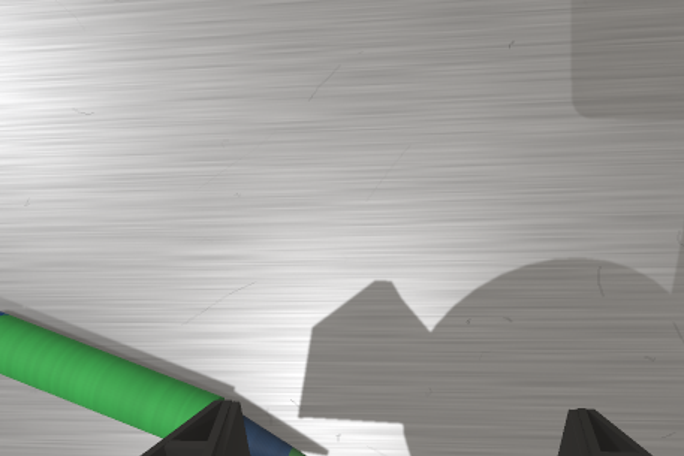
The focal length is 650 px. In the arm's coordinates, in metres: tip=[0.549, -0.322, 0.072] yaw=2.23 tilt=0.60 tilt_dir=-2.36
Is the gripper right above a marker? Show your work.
Marker: pixel (117, 386)
Going straight down, the gripper lands at: (425, 366)
Error right in the picture ≈ -0.096 m
Error up in the picture ≈ -0.006 m
Picture right, in the arm's axes = (cos(yaw), sin(yaw)) = (cos(2.23), sin(2.23)) = (-0.612, 0.790)
Picture up, in the arm's axes = (-sin(yaw), cos(yaw)) = (-0.790, -0.612)
Move = error right · picture right + error up · picture up = -0.096 · (-0.612, 0.790) + (-0.006) · (-0.790, -0.612) = (0.063, -0.072) m
Goal = tip + move = (0.549, -0.322) + (0.063, -0.072) = (0.612, -0.394) m
Distance to move = √(0.063² + (-0.072)²) = 0.096 m
Lined up (within 0.02 m)? 0.096 ≥ 0.02, so no
